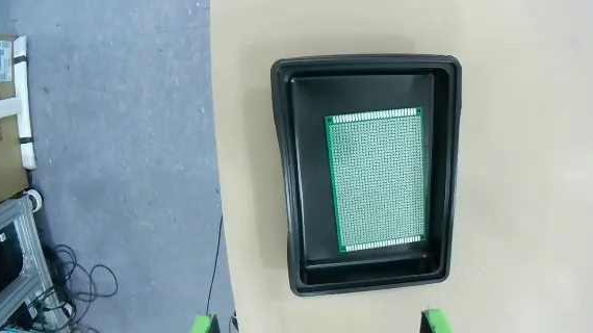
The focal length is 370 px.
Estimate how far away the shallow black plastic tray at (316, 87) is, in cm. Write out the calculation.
True span ~ 13.2 cm
Opposite edges: (284, 177), (454, 167)
Apparent span = sqrt((454 - 284)**2 + (177 - 167)**2) = 170 px
Depth = focal length * true span / apparent span = 370 * 13.2 / 170 = 28.7 cm
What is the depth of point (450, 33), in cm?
27.4
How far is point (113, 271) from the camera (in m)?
1.27
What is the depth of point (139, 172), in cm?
115.3
